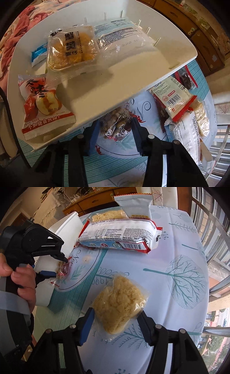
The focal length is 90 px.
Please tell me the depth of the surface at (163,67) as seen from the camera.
It's about 6.8 inches away.
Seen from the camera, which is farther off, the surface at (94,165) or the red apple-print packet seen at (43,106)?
That's the surface at (94,165).
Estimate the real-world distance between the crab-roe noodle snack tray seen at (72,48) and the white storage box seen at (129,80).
It comes to 4.5 inches.
